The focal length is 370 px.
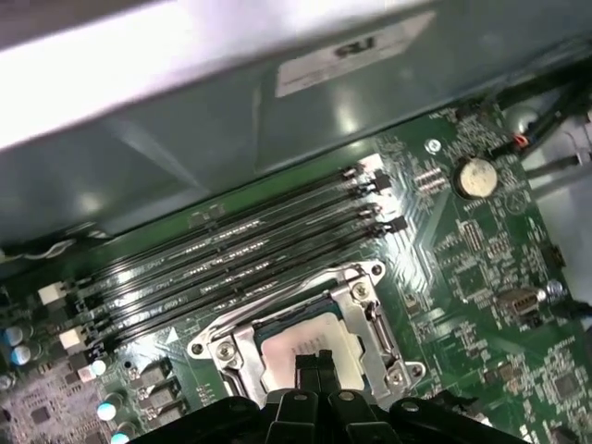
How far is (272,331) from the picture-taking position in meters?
0.171

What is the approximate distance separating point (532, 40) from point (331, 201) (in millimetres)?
98

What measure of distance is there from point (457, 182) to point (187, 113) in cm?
15.6

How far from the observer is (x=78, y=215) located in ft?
0.388

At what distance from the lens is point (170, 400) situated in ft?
0.541

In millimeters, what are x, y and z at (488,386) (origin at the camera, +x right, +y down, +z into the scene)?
(102, 84, 190)

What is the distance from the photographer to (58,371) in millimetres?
165

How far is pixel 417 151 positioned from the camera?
0.187 meters

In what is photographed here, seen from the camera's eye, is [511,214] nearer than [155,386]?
No

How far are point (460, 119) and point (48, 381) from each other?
236mm

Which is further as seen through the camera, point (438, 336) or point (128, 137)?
point (438, 336)

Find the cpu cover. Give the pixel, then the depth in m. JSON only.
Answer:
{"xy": [367, 319], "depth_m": 0.176}

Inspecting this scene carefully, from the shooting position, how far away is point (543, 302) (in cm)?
19.5

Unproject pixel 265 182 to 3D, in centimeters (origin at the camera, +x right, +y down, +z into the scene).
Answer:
(-1.3, -2.1, 17.6)

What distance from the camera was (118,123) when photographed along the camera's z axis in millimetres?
61

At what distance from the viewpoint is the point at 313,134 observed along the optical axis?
131mm

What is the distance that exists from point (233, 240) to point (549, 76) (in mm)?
206
